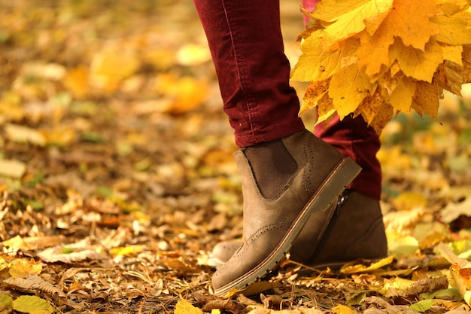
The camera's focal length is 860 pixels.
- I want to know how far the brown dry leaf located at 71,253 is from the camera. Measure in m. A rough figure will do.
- 1.31m
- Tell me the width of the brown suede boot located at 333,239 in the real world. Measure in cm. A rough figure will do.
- 9cm
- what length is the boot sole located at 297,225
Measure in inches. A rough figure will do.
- 10in
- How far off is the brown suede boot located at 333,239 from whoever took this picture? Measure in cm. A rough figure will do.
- 133cm
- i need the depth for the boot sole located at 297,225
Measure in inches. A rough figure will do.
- 48in
